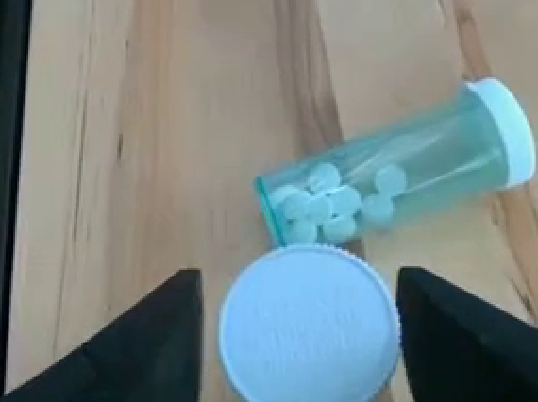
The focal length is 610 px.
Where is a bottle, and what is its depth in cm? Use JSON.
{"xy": [452, 155], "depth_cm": 14.3}
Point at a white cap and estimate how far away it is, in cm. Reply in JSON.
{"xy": [308, 319], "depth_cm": 8.9}
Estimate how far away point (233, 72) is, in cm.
18.2
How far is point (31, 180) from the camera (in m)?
0.18
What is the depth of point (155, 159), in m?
0.17
